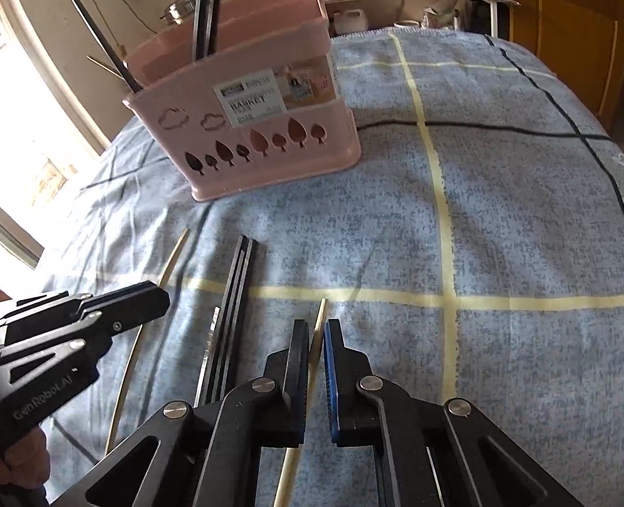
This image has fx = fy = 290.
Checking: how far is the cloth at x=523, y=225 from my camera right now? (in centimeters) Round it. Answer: 13 centimeters.
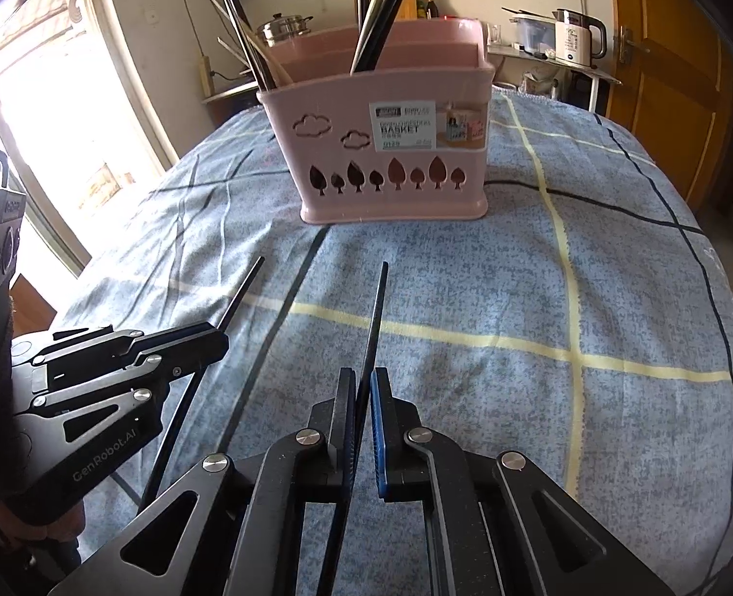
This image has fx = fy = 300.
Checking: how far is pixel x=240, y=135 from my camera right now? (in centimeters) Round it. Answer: 42 centimeters.
